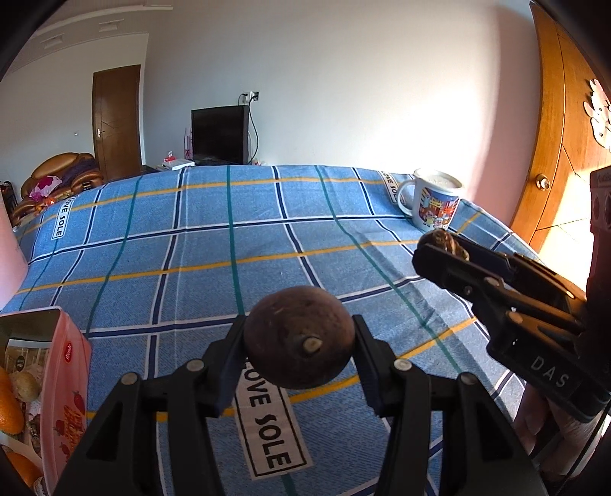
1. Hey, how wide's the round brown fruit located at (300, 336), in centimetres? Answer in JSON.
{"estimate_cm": 4.7}
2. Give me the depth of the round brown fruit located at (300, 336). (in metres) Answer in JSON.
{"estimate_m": 0.083}
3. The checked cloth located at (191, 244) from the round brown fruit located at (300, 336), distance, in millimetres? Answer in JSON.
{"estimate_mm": 231}
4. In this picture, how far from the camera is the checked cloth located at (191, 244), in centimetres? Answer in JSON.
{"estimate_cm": 26.6}
